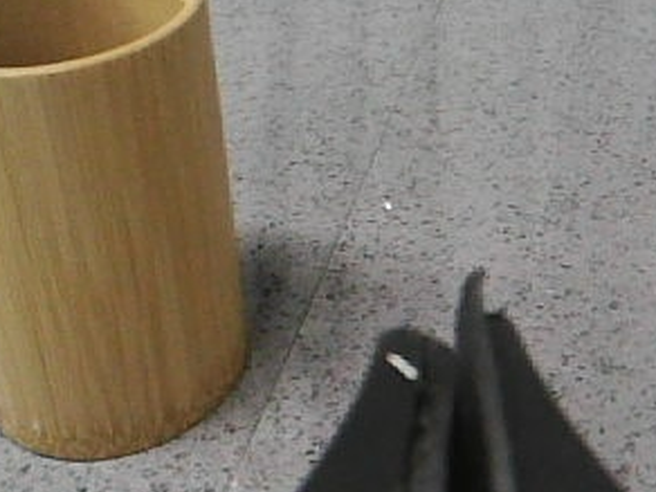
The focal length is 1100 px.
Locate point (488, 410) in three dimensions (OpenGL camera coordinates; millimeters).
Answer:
(14, -14, -95)

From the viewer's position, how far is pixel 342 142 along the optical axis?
464 mm

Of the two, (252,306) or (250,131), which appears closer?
(252,306)

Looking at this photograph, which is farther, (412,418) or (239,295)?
(239,295)

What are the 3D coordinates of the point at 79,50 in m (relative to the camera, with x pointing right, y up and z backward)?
(-0.075, 0.060, -0.340)

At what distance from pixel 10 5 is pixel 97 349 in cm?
10.2

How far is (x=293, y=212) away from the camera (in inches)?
16.87

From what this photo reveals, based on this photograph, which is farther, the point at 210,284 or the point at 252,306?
the point at 252,306

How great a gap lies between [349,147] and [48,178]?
201mm

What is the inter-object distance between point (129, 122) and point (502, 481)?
208 mm

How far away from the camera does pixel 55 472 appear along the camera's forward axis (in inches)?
13.31

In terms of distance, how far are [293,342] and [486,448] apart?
285 millimetres

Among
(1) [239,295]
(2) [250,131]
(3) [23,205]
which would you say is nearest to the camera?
(3) [23,205]

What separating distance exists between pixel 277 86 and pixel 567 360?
209 millimetres

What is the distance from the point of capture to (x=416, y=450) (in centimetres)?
9.0

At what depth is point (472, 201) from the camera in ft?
1.403

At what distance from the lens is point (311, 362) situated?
1.197 ft

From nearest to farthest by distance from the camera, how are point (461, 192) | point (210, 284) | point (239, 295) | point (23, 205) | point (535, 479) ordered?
point (535, 479) → point (23, 205) → point (210, 284) → point (239, 295) → point (461, 192)

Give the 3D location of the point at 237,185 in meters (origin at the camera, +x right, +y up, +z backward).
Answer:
(-0.036, 0.024, -0.446)

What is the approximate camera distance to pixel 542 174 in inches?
17.24

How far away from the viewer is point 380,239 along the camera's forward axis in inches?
16.24

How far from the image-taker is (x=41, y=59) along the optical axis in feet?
1.116

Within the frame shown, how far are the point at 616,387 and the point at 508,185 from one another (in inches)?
4.42
